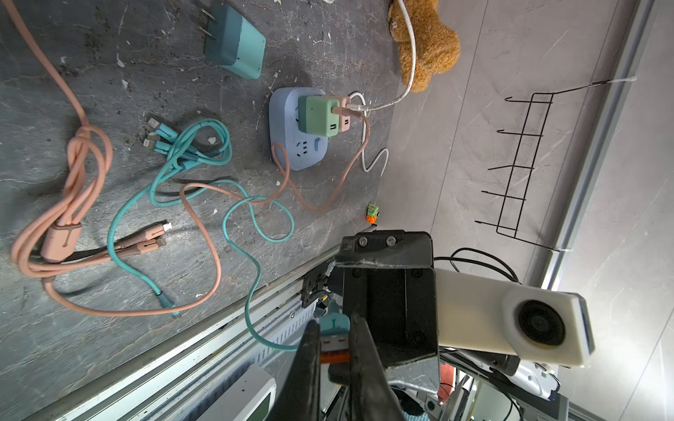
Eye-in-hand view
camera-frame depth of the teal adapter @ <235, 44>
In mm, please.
206 millimeters
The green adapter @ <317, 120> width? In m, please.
0.050 meters
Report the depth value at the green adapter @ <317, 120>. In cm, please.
27.7 centimeters
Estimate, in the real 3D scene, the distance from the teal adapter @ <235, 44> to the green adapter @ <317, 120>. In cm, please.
10.5 centimeters
